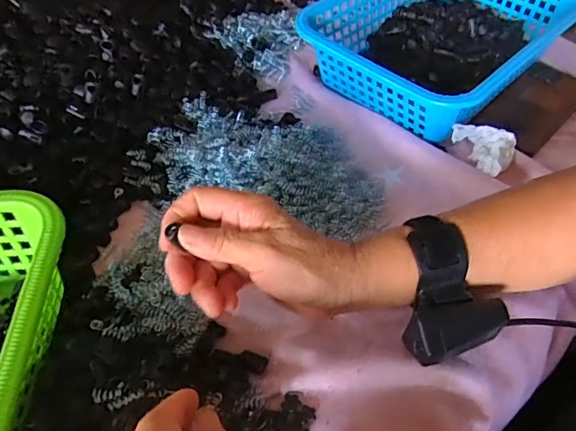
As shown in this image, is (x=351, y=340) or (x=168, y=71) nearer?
(x=351, y=340)

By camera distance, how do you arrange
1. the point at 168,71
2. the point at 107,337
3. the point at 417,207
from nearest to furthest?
1. the point at 107,337
2. the point at 417,207
3. the point at 168,71

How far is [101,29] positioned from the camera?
0.49m

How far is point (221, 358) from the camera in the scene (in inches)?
13.46

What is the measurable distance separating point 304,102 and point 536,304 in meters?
0.32

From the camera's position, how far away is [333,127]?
0.50 m

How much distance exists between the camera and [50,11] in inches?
18.69

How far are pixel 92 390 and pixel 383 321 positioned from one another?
8.10 inches

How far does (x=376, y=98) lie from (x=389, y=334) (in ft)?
0.84

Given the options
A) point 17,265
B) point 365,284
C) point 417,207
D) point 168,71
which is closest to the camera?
point 365,284

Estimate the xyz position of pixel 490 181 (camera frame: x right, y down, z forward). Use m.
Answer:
(0.194, -0.031, 0.428)

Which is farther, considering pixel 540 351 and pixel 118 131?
pixel 118 131

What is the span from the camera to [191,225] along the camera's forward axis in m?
0.31

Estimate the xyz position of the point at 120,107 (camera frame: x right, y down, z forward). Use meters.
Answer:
(-0.155, -0.101, 0.466)

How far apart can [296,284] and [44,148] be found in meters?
0.28

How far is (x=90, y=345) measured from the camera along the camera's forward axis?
1.080 ft

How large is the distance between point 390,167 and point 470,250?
0.17m

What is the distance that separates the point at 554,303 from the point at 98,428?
339mm

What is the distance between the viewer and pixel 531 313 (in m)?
0.35

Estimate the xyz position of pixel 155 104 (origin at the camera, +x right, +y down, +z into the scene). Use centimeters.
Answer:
(-12.9, -11.0, 48.7)

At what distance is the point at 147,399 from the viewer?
0.31 metres

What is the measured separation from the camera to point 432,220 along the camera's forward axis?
12.55 inches

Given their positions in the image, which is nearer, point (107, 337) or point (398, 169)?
point (107, 337)
